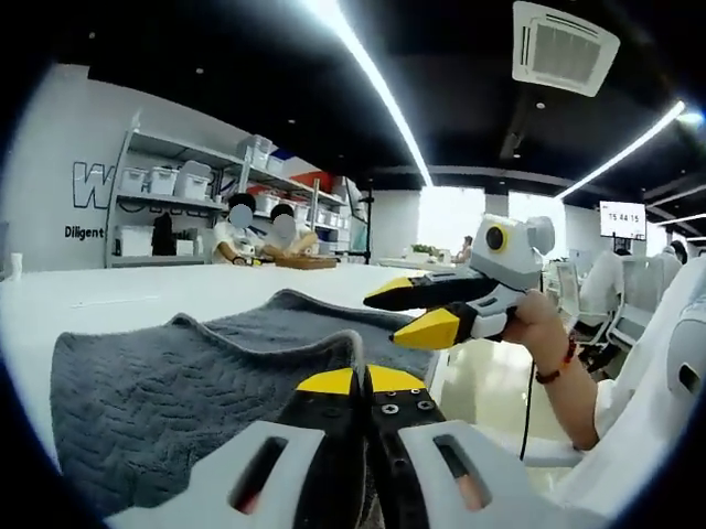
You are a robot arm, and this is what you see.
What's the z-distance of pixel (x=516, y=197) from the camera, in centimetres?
Roughly 458.8 cm.

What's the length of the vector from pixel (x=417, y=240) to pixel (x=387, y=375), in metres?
Roughly 5.591 m.

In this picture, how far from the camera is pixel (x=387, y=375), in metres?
Roughly 0.095 m.

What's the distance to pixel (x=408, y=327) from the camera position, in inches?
Roughly 6.1 in.

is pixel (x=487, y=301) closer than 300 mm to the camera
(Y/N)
Y.

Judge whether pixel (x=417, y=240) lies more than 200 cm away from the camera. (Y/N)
Y.

